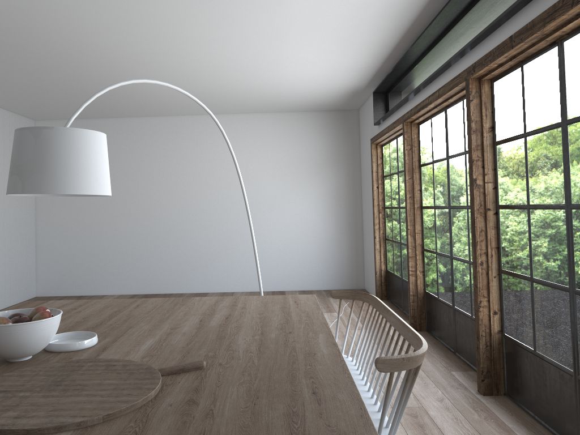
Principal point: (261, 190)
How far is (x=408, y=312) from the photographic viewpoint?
585 centimetres

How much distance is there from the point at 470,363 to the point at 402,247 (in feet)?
7.13

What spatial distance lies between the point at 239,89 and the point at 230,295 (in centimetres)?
315

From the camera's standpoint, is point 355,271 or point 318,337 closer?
point 318,337

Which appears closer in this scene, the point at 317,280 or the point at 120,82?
the point at 120,82

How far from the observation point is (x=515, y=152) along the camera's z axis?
124 inches

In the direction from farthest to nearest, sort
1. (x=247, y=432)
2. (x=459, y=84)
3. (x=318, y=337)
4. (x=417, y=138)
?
(x=417, y=138) → (x=459, y=84) → (x=318, y=337) → (x=247, y=432)

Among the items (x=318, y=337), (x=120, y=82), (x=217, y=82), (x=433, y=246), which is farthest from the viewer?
(x=217, y=82)

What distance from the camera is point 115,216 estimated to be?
8.04 m

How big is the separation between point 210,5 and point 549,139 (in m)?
2.48

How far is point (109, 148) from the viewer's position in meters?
8.08

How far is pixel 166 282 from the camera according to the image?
7.98m

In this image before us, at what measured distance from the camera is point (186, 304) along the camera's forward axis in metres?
2.97

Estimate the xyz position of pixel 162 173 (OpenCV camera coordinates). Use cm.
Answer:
(-158, -28, 804)

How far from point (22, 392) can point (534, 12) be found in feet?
9.32

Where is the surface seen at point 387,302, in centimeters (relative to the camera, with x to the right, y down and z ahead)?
(171, 151, 676)

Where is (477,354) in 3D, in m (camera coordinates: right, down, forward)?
(1.50, 1.13, 3.45)

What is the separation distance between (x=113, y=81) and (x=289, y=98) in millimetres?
2420

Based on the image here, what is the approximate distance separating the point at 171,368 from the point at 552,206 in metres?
2.21

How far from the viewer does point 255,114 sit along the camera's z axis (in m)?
8.03

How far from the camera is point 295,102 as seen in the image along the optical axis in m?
7.34

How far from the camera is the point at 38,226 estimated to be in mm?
8073

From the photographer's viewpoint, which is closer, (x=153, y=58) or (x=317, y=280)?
(x=153, y=58)
